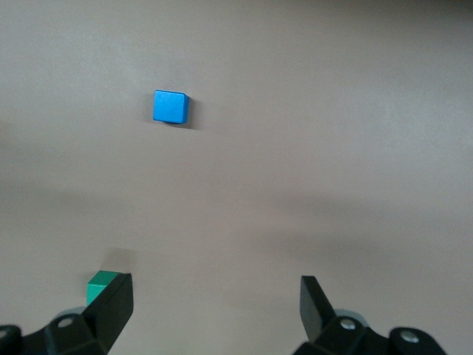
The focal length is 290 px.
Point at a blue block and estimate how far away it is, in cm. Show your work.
Location: (171, 105)
Edge pixels: (169, 122), (172, 91)
Span in pixels = sqrt((172 - 169)^2 + (122 - 91)^2) = 31 px
True span ≈ 4.9 cm
Depth = focal length * true span / span in pixels = 290 * 4.9 / 31 = 45.8 cm
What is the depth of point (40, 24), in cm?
48.5
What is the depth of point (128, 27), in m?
0.489
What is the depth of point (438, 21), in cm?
49.7
